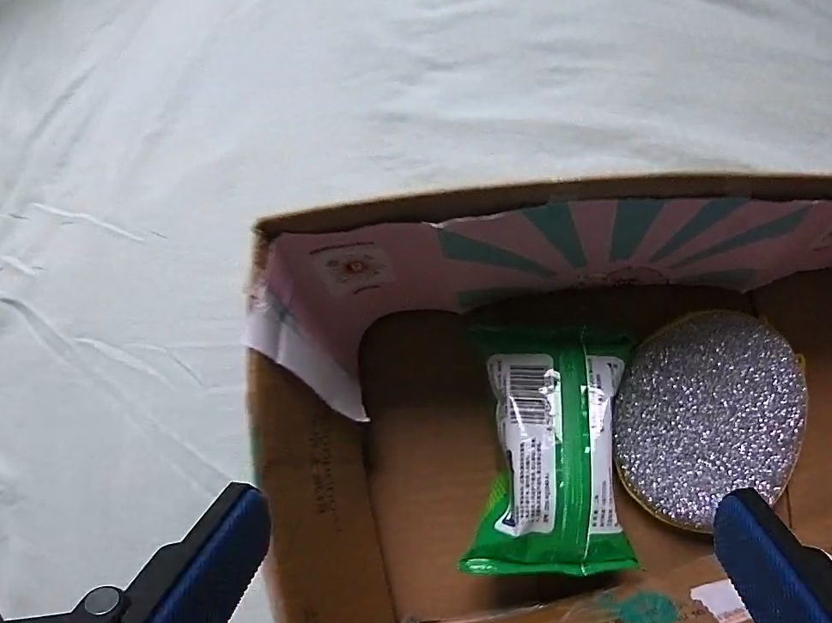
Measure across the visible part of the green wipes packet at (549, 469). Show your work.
Actual size ≈ 10.3 cm
Opposite edges: (548, 572), (552, 328)
Size in the image = √((552 − 548)² + (572 − 328)²) = 244 px
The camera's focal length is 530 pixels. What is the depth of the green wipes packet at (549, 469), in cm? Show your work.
Depth = focal length × actual size ÷ size in the image = 530 × 10.3 ÷ 244 = 22.4 cm
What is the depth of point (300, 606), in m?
0.146
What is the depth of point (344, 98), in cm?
27.8
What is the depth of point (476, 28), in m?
0.287
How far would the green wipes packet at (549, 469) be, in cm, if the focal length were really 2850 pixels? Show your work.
Depth = focal length × actual size ÷ size in the image = 2850 × 10.3 ÷ 244 = 120.3 cm
